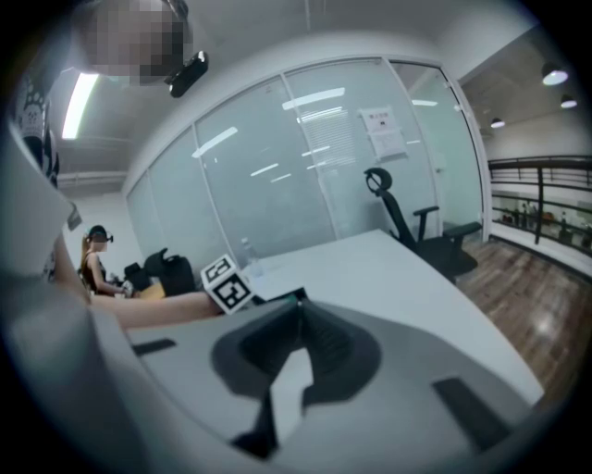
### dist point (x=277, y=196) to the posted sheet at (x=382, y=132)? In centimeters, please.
110.0 cm

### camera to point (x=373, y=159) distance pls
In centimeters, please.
102.0 cm

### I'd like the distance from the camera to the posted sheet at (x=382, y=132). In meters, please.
0.943 m

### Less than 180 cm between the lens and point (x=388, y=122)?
Yes

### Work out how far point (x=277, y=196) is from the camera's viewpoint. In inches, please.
47.6 in

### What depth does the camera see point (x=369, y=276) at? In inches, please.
18.4 in

